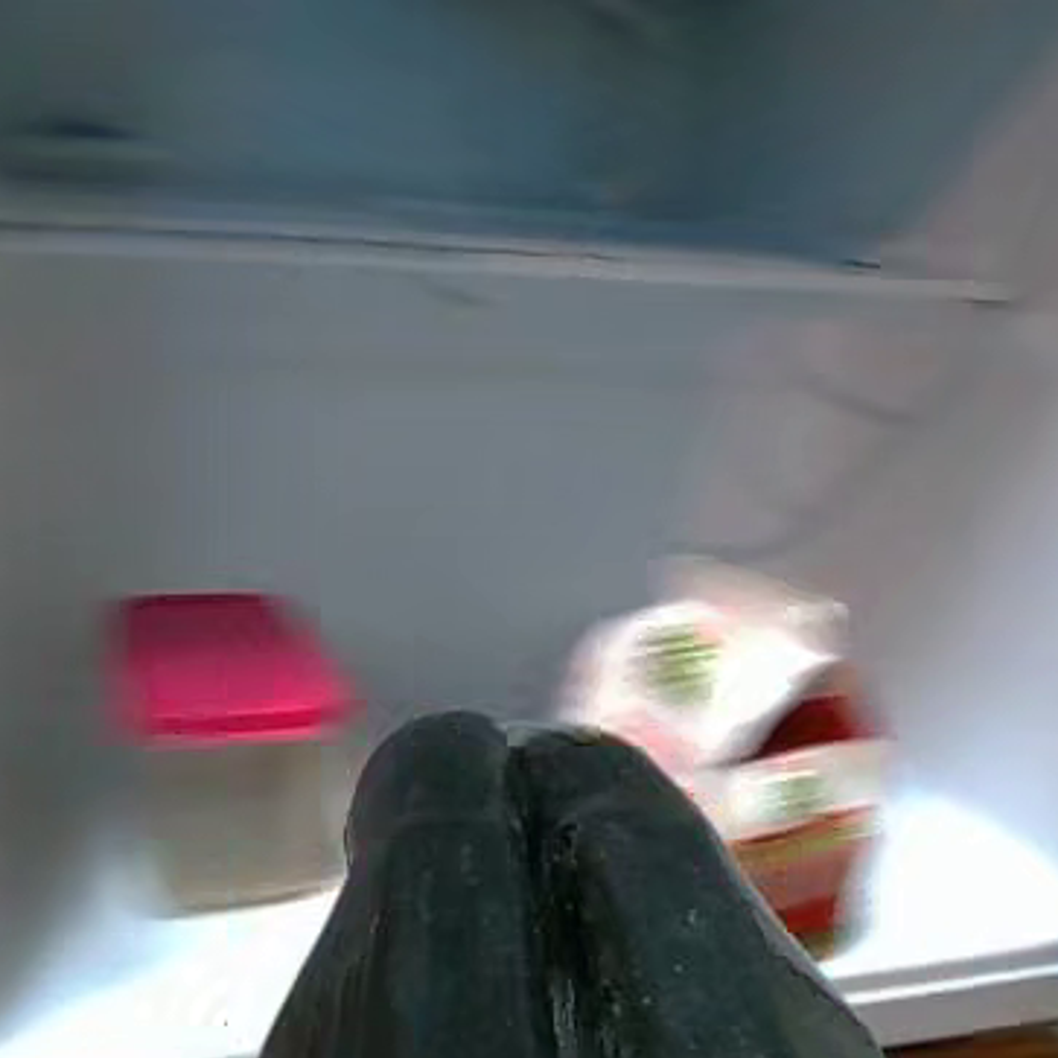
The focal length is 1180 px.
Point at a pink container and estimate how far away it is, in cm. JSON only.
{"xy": [234, 706], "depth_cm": 32.3}
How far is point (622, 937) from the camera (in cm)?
6.5
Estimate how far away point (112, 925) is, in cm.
33.5
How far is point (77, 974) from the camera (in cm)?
31.6
